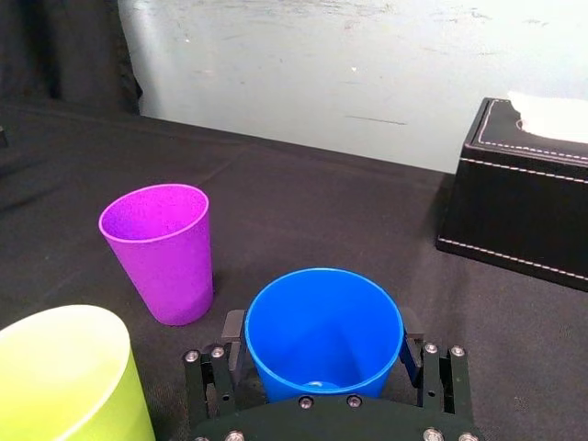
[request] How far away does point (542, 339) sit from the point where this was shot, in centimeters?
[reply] 23.3 centimeters
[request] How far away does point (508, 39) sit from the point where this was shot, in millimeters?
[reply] 529 millimeters
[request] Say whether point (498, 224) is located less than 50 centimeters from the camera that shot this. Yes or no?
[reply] yes
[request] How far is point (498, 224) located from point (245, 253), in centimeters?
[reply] 20.1 centimeters
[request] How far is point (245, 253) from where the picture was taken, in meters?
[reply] 0.312 meters
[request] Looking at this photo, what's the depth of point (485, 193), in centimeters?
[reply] 26.2 centimeters
